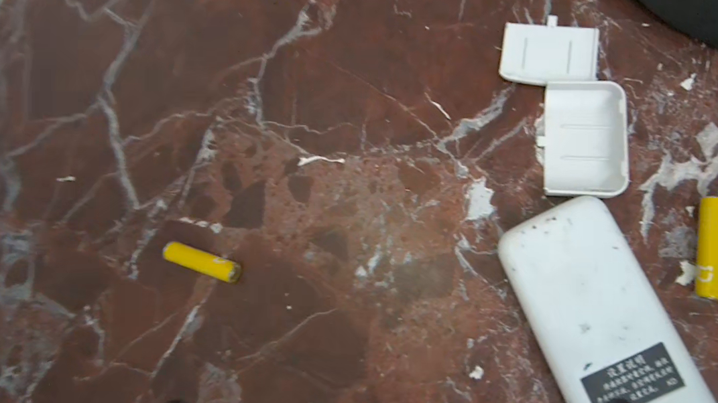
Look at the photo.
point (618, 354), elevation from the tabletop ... 0.7 in
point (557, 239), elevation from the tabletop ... 0.7 in
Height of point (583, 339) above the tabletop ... 0.7 in
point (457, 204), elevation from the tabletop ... 0.0 in
